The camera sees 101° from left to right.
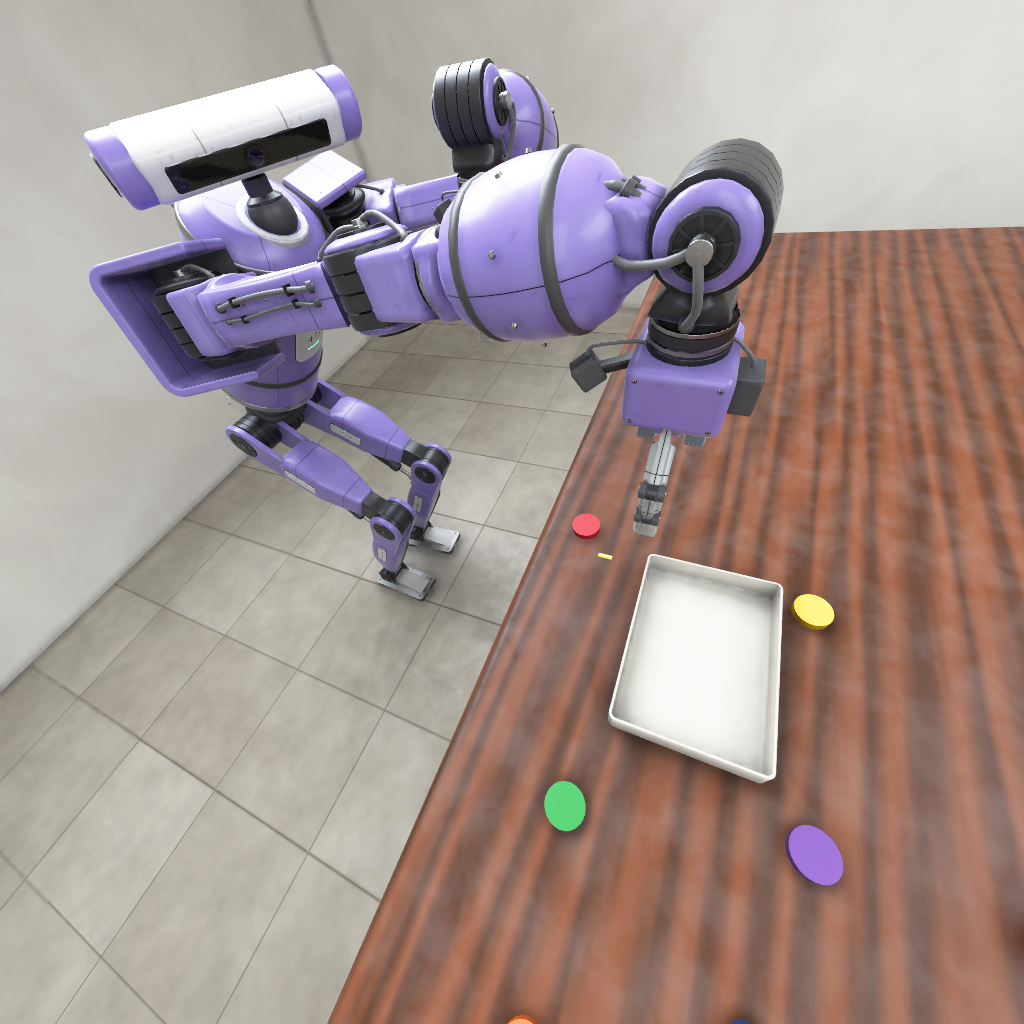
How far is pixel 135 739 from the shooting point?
4.334 feet

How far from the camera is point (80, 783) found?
126.3 cm

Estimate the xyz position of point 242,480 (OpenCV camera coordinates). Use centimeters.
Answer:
(-132.8, -15.5, 205.5)

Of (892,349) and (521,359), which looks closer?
(892,349)

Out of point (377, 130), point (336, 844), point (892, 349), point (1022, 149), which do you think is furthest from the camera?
point (377, 130)

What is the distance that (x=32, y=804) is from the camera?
4.089ft

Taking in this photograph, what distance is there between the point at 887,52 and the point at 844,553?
211.0 centimetres

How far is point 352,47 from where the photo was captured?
80.72 inches

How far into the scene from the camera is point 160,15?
1.525 metres

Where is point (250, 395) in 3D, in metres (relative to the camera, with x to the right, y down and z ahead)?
(-0.579, -0.258, 0.924)

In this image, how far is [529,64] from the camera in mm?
1854

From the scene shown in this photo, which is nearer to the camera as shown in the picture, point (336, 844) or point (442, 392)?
point (336, 844)

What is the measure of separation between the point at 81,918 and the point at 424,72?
11.027 ft

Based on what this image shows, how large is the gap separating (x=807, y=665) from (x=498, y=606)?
3.330 feet

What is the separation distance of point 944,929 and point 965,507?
0.495m

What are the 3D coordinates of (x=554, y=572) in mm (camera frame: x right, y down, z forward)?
(62, 89, 610)

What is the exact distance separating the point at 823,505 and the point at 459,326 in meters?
2.527

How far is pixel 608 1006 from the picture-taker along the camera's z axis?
34.7 cm

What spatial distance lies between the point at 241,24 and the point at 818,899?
3.107 metres

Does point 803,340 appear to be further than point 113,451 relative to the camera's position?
No

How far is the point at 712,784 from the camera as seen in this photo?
42.7 centimetres

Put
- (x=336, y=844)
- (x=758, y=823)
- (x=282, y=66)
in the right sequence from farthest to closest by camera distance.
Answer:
1. (x=282, y=66)
2. (x=336, y=844)
3. (x=758, y=823)

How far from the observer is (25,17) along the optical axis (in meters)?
1.256
